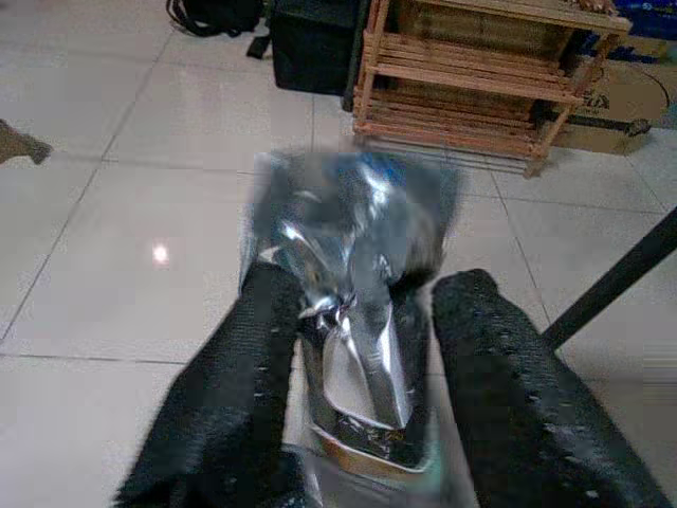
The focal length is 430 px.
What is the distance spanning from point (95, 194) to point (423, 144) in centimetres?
85.5

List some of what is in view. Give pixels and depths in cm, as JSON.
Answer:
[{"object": "crumpled silver foil wrapper", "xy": [351, 239], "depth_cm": 10.4}]

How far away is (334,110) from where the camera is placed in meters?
1.269

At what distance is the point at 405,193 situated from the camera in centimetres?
11.0

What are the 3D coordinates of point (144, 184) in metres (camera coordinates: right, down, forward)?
(-0.460, -0.151, 0.994)

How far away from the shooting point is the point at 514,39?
43.11 inches

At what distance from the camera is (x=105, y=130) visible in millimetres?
1088

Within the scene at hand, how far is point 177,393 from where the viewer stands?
6.4 cm

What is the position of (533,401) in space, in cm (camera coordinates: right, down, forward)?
(2.8, 2.2, 6.1)

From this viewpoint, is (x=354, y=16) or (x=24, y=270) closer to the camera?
(x=24, y=270)

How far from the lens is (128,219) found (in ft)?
3.054

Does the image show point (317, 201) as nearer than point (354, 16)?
Yes

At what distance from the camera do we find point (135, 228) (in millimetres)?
920

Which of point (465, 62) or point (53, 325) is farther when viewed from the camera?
point (465, 62)

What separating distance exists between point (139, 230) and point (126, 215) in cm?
5.5

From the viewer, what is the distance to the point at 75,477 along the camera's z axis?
62.1cm

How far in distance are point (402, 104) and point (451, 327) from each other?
3.926 feet

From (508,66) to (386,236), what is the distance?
3.812ft
